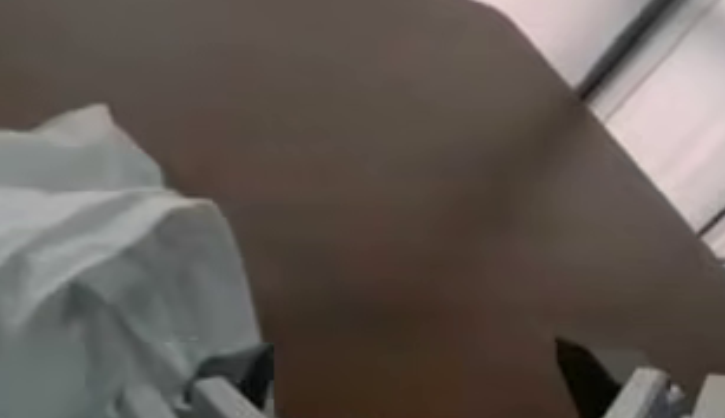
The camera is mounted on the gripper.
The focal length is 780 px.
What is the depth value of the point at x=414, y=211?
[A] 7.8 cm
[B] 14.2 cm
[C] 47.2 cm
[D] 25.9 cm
C
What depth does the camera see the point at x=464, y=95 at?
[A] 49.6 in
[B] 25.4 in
B
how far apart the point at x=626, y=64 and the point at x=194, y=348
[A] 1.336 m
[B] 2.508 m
A
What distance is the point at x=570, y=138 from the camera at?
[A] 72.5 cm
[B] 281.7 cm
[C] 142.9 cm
A
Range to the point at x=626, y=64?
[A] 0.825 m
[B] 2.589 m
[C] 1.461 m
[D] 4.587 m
C
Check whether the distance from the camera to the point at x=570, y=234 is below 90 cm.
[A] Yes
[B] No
A
